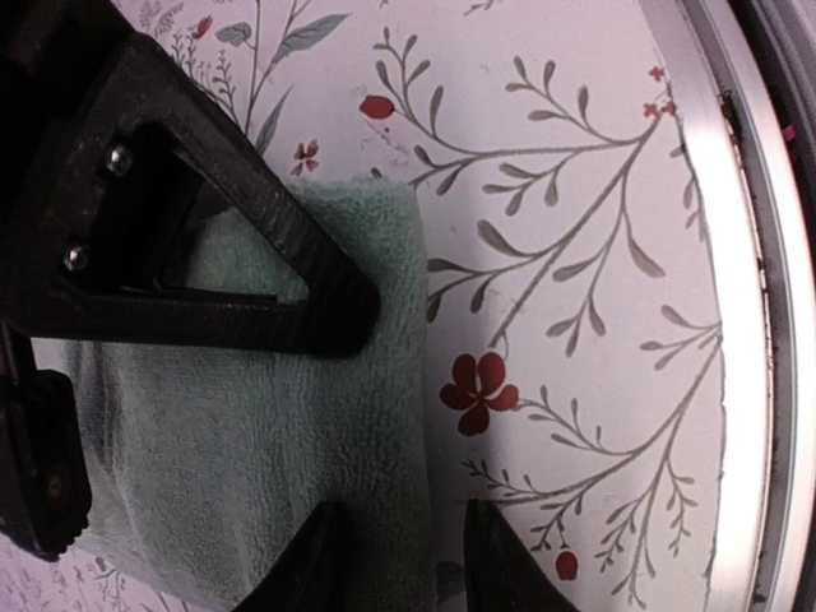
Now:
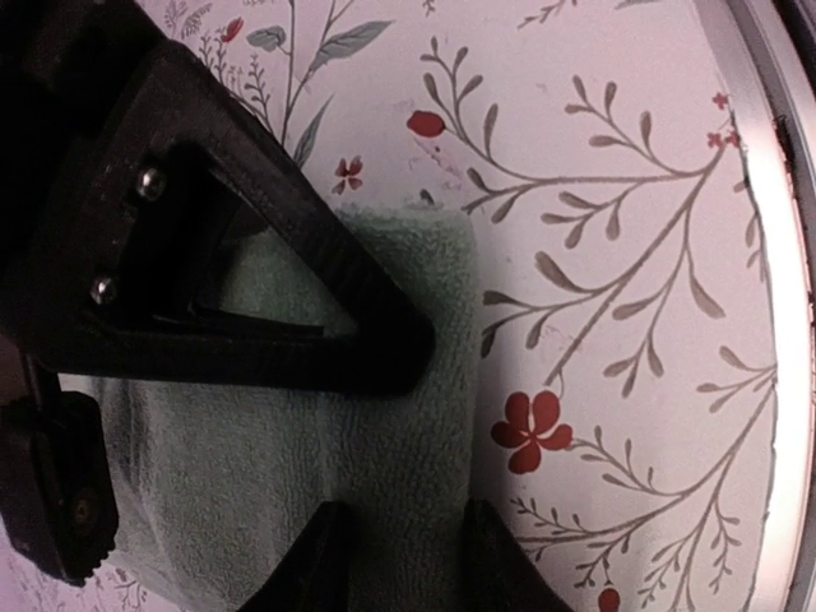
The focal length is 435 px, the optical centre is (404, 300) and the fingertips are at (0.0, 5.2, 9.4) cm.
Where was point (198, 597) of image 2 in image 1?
[169, 574]
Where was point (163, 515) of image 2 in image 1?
[135, 493]
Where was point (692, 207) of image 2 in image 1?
[629, 172]
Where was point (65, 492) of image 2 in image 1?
[39, 464]
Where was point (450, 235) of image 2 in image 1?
[392, 203]
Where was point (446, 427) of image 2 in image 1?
[397, 385]
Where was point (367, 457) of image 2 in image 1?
[326, 419]
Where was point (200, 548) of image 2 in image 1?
[170, 524]
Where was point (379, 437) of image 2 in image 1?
[335, 399]
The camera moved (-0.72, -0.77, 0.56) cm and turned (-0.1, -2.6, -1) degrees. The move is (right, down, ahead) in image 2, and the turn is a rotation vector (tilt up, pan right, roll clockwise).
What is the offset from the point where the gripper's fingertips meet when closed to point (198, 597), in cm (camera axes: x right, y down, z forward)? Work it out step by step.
In image 1: (169, 574)
Lens distortion: too large to triangulate
Depth by eye ≈ 11.8 cm
Right of the camera ≈ -7.3 cm
Down from the camera ≈ 10.6 cm
From the fingertips = (right, down, depth) - fingertips = (-7.3, 10.6, 11.8) - (0.0, 5.2, 9.4) = (-7.3, 5.4, 2.4) cm
Between the fingers? no
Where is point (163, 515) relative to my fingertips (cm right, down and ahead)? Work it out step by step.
In image 1: (135, 493)
Lens distortion: too large to triangulate
Depth by eye ≈ 12.2 cm
Right of the camera ≈ -8.3 cm
Down from the camera ≈ 7.5 cm
From the fingertips = (right, down, depth) - fingertips = (-8.3, 7.5, 12.2) - (0.0, 5.2, 9.4) = (-8.3, 2.3, 2.8) cm
Between the fingers? no
